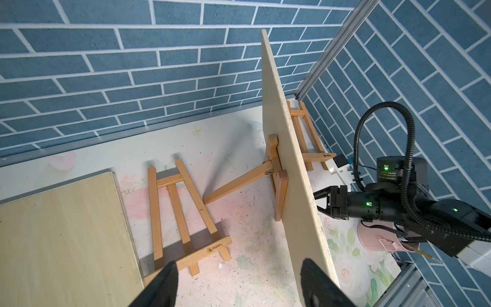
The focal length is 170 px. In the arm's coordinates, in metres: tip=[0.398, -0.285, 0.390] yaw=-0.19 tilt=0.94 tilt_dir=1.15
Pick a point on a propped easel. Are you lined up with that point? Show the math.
Propped easel: pixel (278, 186)
Going straight down, the gripper lands at: (195, 254)
Error right in the image ≈ 0.126 m
Error up in the image ≈ 0.106 m
Image right, in the arm's axes = (cos(yaw), sin(yaw)) = (cos(-0.19), sin(-0.19)) = (0.982, -0.189)
Image up, in the arm's axes = (-sin(yaw), cos(yaw)) = (0.189, 0.982)
Move = error right × image right + error up × image up = 0.126 × (0.982, -0.189) + 0.106 × (0.189, 0.982) = (0.144, 0.080) m
Target = tip + move = (0.398, -0.285) + (0.144, 0.080) = (0.542, -0.205) m
Distance to move = √(0.144² + 0.080²) = 0.165 m
Lined up (within 0.02 m)? 0.165 ≥ 0.02, so no
